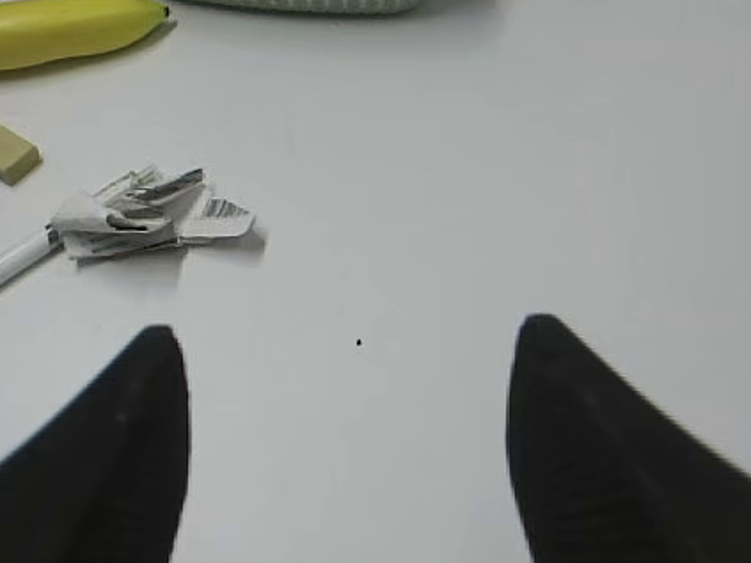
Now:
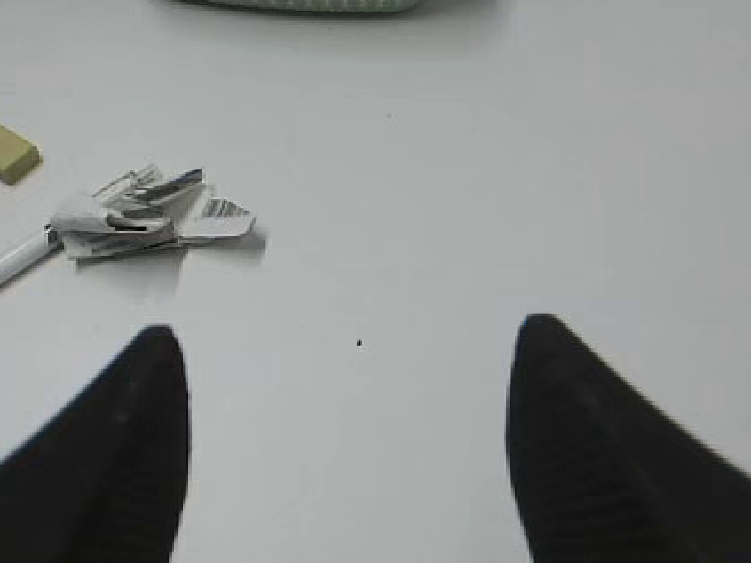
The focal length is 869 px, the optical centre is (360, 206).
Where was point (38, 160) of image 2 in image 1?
[38, 161]
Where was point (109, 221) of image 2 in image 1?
[109, 221]
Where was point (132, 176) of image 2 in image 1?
[132, 176]
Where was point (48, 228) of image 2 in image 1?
[49, 228]
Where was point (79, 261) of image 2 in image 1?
[79, 261]
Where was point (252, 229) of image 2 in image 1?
[252, 229]
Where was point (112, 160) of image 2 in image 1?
[113, 161]
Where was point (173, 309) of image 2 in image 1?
[173, 309]
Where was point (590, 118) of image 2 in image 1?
[589, 118]
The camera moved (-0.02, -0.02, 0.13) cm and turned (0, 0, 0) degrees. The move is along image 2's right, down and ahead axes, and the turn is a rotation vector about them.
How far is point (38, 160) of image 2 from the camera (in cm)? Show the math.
In image 1: (38, 161)
Lens distortion: small
Without the rotation = (38, 161) rotated by (0, 0, 0) degrees = (38, 161)
Shift in y = 161 - 160 = 1 px, too small to triangulate
Depth by eye ≈ 43.9 cm
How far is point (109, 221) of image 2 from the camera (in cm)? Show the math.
In image 1: (109, 221)
Lens distortion: small
Without the rotation = (109, 221) rotated by (0, 0, 0) degrees = (109, 221)
Shift in x = 109 - 109 = 0 px, too small to triangulate
Depth by eye ≈ 39.1 cm
